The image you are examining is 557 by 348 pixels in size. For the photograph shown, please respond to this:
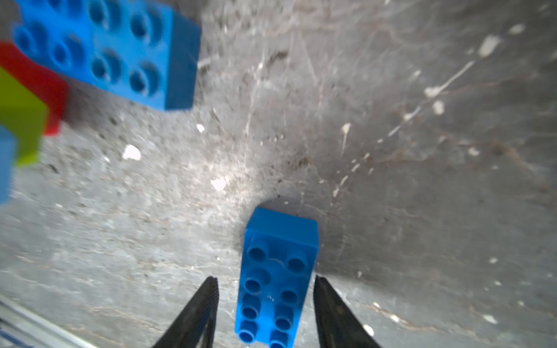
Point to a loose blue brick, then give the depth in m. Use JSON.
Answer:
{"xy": [278, 271], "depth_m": 0.083}

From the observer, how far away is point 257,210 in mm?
96

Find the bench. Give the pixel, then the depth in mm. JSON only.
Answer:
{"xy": [407, 180], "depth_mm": 82}

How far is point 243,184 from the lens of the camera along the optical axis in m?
0.10

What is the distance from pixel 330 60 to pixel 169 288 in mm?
158

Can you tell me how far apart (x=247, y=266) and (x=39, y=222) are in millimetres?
168

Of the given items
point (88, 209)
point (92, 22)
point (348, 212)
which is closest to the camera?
point (92, 22)

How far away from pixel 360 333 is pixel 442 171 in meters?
0.07

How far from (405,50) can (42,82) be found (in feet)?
0.53

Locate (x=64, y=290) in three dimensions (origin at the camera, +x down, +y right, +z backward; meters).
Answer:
(0.091, -0.172, -0.163)

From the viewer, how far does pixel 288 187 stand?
94 mm

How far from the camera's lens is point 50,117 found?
0.10 m

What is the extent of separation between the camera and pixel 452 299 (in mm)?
95

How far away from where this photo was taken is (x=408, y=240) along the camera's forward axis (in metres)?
0.09

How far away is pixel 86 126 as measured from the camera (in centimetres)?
10.7

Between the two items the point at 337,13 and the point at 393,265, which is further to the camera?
the point at 393,265

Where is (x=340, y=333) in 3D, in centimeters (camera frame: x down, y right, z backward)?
(4.8, 2.3, -6.2)

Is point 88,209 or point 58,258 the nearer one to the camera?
point 88,209

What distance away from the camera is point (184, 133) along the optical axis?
0.315 ft
